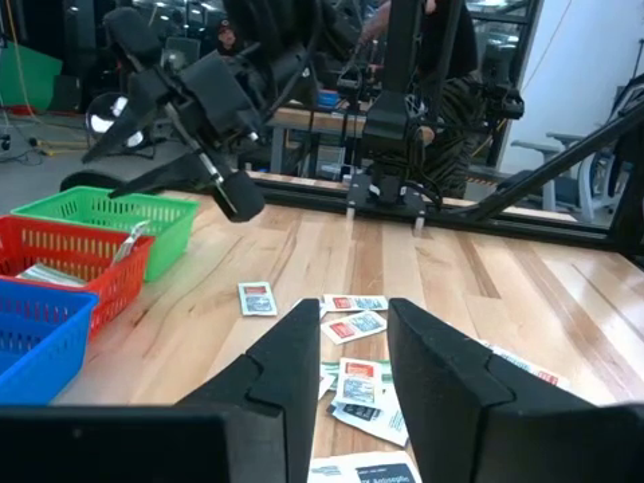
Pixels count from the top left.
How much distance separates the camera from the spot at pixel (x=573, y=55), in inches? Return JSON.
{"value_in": 137.7}
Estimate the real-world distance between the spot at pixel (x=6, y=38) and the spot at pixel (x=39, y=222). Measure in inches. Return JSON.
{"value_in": 188.7}
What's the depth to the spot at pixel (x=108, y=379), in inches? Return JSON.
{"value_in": 11.9}
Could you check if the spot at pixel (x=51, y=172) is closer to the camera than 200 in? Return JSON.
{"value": true}
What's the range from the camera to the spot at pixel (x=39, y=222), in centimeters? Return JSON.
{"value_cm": 40.3}
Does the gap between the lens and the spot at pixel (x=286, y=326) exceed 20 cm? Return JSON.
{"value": false}
